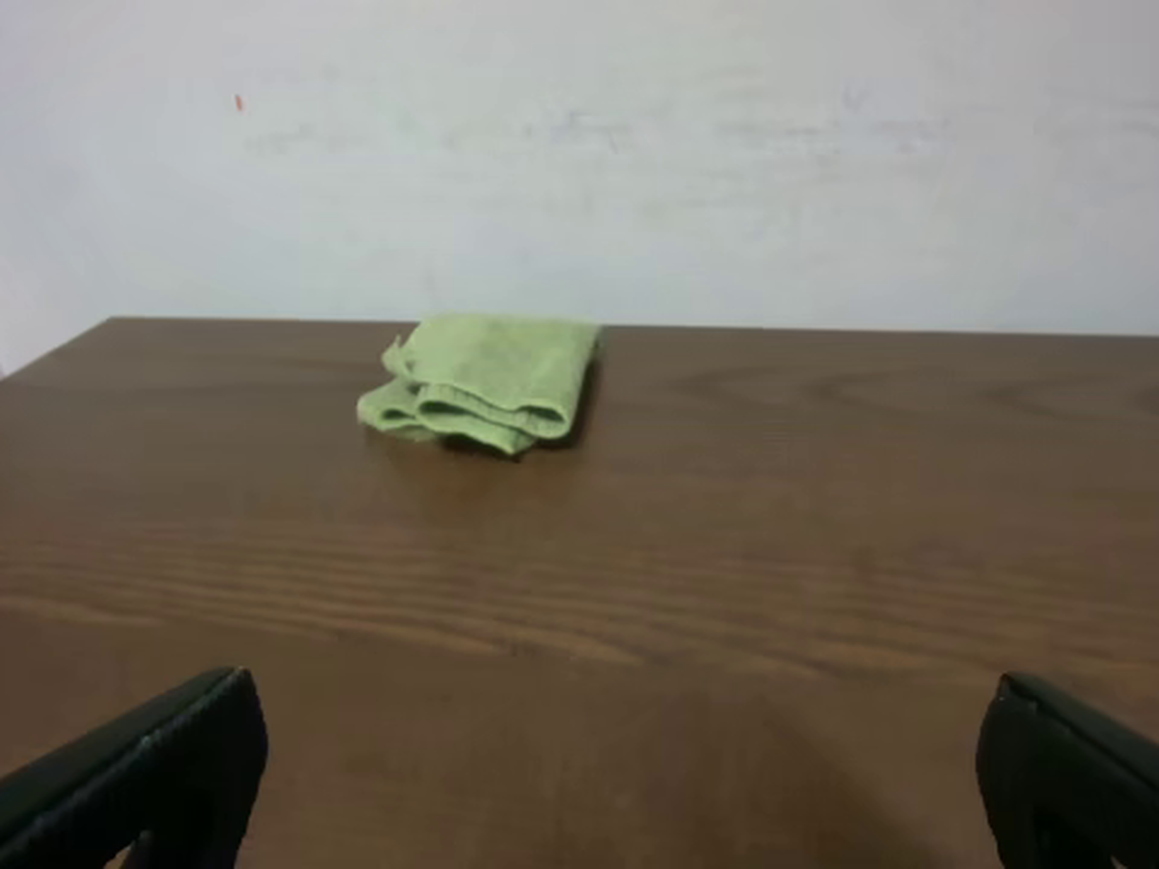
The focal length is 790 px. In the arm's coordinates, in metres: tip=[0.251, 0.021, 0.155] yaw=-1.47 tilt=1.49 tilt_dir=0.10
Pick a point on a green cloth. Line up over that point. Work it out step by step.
Green cloth: at (488, 372)
Spot straight below the gripper: below the picture
Gap right in the picture ≈ -0.081 m
Gap up in the picture ≈ 0.367 m
Picture right, in the arm's axes = (cos(yaw), sin(yaw)) = (cos(-1.47), sin(-1.47)) = (0.101, -0.995)
Picture up, in the arm's axes = (-sin(yaw), cos(yaw)) = (0.995, 0.101)
Move = gap right × picture right + gap up × picture up = -0.081 × (0.101, -0.995) + 0.367 × (0.995, 0.101) = (0.357, 0.118) m
Goal = tip + move = (0.251, 0.021) + (0.357, 0.118) = (0.608, 0.139) m
Distance to move = √(0.357² + 0.118²) = 0.376 m
Lined up before the move (within 0.02 m)? 0.376 ≥ 0.02, so no
